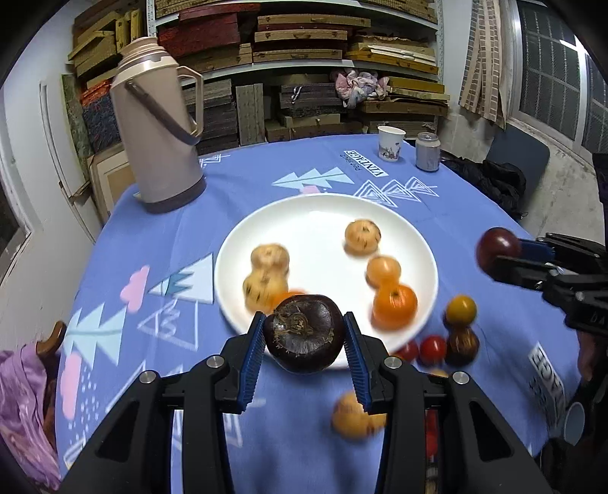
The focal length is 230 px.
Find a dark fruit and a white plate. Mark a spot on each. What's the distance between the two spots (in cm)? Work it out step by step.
Dark fruit: pixel (304, 331), depth ≈ 10.3 cm
White plate: pixel (309, 224), depth ≈ 34.0 cm
Gap across the image ≈ 8.4 cm
Depth gap = 34.0 - 10.3 = 23.7 cm
Straight-line distance = sqrt(gap across the image^2 + depth gap^2) = sqrt(8.4^2 + 23.7^2) = 25.1 cm
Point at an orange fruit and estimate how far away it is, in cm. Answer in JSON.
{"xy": [395, 302], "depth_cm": 19.9}
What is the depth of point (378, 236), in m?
0.28
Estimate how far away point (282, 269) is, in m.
0.26
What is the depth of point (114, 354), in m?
0.20
